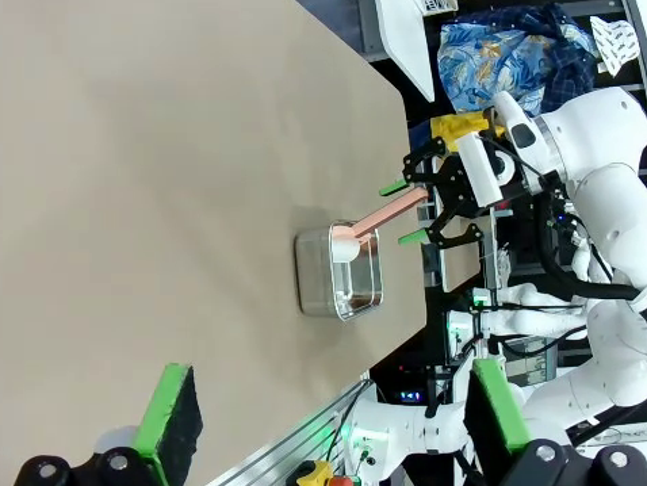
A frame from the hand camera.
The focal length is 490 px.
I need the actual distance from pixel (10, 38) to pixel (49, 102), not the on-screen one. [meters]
About 0.056 meters, straight-line.
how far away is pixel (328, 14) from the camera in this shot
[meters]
Looks like 2.836 meters.
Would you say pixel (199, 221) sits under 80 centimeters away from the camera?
Yes
